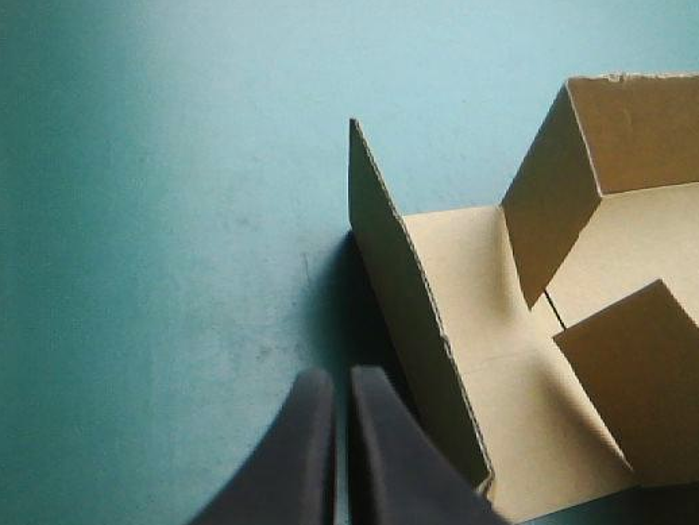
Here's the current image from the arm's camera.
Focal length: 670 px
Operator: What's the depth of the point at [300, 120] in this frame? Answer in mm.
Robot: 461 millimetres
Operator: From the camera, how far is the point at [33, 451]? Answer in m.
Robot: 0.307 metres
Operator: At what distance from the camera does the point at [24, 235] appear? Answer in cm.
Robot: 36.6 centimetres
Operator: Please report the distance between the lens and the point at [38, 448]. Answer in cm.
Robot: 30.8 centimetres
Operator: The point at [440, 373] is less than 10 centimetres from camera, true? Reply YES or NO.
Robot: NO
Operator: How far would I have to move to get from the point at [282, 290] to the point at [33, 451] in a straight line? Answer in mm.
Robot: 147 millimetres
